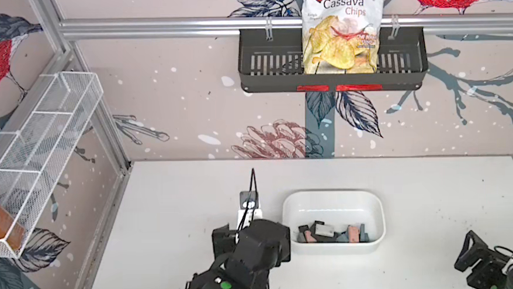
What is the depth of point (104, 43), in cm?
99.9
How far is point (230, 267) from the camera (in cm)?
63.9
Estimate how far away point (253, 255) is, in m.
0.61
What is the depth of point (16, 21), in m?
0.84
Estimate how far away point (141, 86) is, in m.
1.10
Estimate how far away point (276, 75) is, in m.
0.94
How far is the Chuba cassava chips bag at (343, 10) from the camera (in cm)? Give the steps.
Actual size ≈ 16.8 cm
Opposite edges: (302, 10), (384, 10)
Size in the image = 384 − 302 = 82 px
Focal length ≈ 420 px
Depth = focal length × actual size ÷ size in the image = 420 × 16.8 ÷ 82 = 86.0 cm
